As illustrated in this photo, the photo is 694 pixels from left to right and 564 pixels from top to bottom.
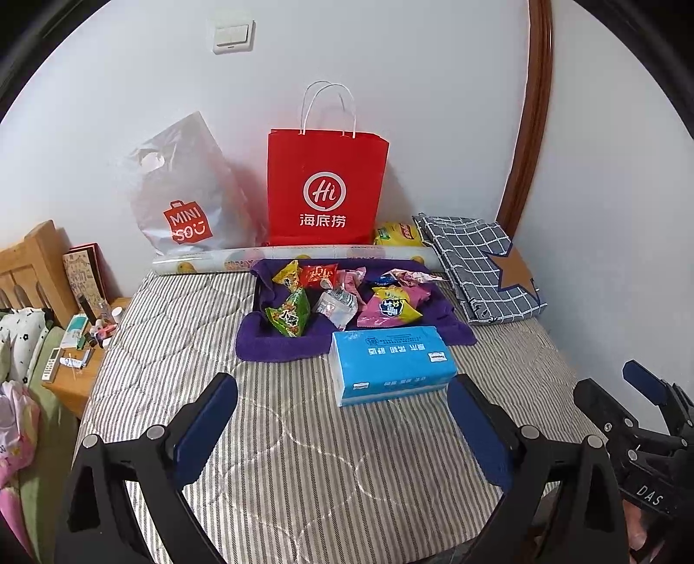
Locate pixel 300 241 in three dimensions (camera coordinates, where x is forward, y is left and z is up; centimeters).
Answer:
(56.5, 9.1, 13.2)

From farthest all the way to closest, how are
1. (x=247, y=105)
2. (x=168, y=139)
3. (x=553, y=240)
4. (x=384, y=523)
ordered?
(x=553, y=240)
(x=247, y=105)
(x=168, y=139)
(x=384, y=523)

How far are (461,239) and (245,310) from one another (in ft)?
1.731

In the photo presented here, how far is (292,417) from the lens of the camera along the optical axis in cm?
30.7

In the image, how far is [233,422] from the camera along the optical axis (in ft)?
0.943

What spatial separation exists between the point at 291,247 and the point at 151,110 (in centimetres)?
50.1

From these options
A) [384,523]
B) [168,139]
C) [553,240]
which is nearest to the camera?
[384,523]

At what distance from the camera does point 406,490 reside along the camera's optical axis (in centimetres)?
24.5

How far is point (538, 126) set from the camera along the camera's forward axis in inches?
18.87

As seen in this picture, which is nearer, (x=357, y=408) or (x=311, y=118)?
(x=357, y=408)

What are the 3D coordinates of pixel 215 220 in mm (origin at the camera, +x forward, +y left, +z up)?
(457, 245, 156)

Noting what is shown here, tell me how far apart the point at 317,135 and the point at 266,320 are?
1.124 feet

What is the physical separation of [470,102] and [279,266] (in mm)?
639

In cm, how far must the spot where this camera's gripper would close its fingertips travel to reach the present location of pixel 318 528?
21.7

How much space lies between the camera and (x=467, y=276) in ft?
1.639

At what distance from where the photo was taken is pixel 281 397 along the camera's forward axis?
328 millimetres

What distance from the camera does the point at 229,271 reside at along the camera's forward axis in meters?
0.510

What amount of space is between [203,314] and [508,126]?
898mm

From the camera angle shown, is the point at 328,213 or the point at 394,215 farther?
the point at 394,215

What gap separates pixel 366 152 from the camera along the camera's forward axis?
0.447m

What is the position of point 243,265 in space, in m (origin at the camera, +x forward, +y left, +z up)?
(0.502, 0.195, 0.072)

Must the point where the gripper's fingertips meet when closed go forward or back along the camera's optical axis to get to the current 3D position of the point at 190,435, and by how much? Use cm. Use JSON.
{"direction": "back", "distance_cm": 6.5}

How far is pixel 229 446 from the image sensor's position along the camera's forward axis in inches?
10.32

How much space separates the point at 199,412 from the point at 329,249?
476 mm

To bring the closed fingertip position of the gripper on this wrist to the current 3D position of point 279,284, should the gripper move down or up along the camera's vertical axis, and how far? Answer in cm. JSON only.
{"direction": "up", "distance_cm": 6.7}

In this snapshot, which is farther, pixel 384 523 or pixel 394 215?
pixel 394 215

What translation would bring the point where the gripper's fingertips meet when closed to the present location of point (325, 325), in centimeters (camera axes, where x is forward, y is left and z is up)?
(30.2, 2.7, -0.3)
